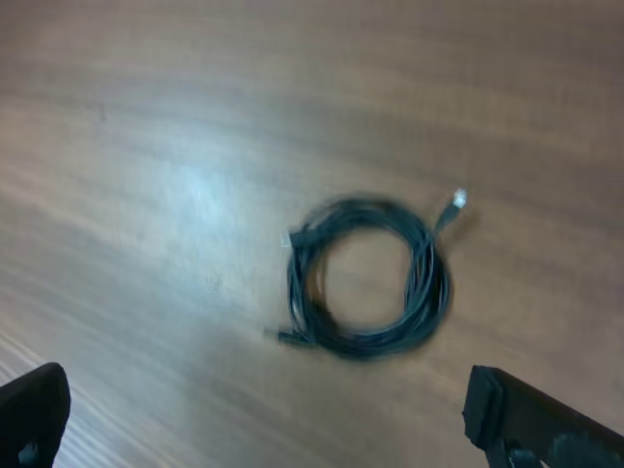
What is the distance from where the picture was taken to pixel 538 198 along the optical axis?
335 mm

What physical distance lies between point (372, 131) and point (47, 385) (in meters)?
0.342

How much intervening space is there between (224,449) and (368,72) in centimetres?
35.6

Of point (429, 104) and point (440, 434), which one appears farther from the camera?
point (429, 104)

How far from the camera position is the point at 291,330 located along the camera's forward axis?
35.3 centimetres

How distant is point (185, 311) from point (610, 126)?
0.376 meters

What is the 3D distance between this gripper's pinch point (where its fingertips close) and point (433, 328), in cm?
25.4

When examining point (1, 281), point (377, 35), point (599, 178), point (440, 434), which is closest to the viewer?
point (440, 434)

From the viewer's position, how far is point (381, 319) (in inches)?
13.32

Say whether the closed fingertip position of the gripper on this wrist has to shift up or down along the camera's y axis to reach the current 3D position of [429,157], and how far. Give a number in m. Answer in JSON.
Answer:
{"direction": "up", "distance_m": 0.098}

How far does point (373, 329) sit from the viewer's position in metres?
0.337

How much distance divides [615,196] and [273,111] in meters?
0.288

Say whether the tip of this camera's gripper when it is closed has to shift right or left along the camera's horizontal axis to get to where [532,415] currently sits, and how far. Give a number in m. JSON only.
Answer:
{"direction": "right", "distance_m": 0.048}

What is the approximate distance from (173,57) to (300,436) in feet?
1.352

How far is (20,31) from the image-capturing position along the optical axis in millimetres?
556

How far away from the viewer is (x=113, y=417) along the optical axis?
1.212ft

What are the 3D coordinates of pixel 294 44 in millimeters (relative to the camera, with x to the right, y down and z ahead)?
(-19, -193, 429)

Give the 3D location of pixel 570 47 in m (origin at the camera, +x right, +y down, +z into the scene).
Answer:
(0.209, -0.152, 0.360)

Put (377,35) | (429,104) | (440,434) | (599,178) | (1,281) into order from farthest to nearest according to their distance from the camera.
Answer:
(1,281) > (377,35) > (429,104) > (599,178) > (440,434)

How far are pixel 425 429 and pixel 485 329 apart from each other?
0.277 feet

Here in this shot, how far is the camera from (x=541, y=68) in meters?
0.361

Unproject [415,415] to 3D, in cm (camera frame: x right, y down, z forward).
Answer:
(7.5, 13.2, 31.5)

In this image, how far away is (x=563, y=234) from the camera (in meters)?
0.324

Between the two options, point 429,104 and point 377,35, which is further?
point 377,35

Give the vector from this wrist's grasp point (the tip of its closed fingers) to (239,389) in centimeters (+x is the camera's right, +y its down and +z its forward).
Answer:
(-5.2, 9.6, 25.5)

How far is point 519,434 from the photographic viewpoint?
8.3 centimetres

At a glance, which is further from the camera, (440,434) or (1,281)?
(1,281)
